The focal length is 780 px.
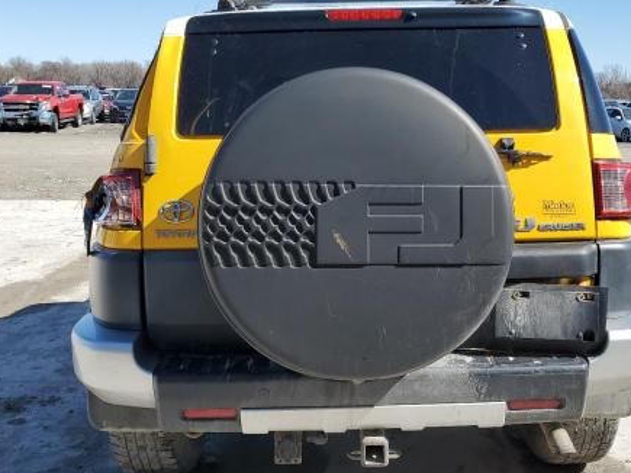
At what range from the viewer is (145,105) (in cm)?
299

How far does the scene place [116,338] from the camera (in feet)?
9.09

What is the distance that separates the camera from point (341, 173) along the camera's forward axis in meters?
2.38

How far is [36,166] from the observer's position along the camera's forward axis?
770 inches

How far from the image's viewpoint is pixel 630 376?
273 cm

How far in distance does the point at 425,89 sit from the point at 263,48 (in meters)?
0.83

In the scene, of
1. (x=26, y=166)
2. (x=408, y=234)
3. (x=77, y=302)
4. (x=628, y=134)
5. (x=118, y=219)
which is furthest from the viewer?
(x=628, y=134)

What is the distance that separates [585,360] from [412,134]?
102 centimetres

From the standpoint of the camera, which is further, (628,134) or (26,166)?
(628,134)

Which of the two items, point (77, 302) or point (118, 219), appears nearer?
point (118, 219)

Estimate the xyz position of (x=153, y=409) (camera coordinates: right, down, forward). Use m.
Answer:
(-0.56, 0.60, 2.74)

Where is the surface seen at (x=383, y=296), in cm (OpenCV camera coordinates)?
(21, 18, 239)

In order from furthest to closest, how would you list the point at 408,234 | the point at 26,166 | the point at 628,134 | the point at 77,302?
the point at 628,134 > the point at 26,166 > the point at 77,302 > the point at 408,234

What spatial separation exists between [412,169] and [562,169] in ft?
2.37

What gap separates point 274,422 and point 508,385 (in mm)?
791

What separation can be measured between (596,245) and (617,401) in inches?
22.6

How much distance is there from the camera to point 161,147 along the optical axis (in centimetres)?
285

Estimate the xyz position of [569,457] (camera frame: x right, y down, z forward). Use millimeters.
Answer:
(1150, 1003, 3479)

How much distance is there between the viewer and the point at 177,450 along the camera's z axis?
133 inches

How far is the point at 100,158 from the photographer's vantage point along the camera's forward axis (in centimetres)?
2173

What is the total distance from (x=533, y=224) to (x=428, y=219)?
1.91 feet

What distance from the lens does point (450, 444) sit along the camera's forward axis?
3962 mm
